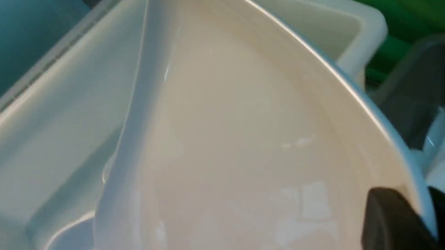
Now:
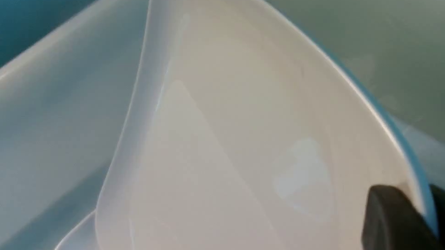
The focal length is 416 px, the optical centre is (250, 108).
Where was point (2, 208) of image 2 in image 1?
[56, 146]
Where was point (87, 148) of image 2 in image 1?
[104, 104]
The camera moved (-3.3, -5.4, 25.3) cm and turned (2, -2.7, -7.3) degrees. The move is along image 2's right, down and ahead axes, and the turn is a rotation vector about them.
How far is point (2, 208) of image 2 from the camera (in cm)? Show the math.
In image 1: (56, 146)
Lens distortion: small
With the camera's turn undone = (56, 146) rotated by (-2, 2.7, 7.3) degrees = (75, 136)
Parallax in x = 75 − 2 = 73 px
Pixels from centre = 75 − 250 = -175 px
Depth = (focal length × move right − pixels from centre × move ahead) ÷ parallax = (416 × (-3.3) − (-175) × 25.3) ÷ 73 = (-1372.8 − (-4427.5)) ÷ 73 = 3054.7 ÷ 73 = 41.8 cm
